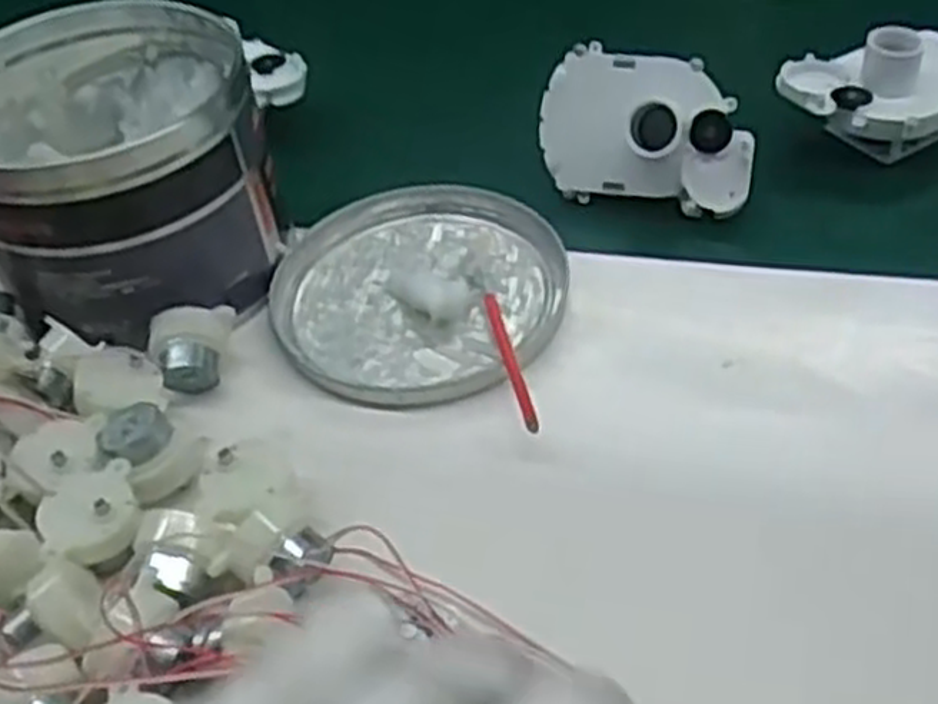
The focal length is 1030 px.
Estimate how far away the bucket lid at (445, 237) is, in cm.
46.4
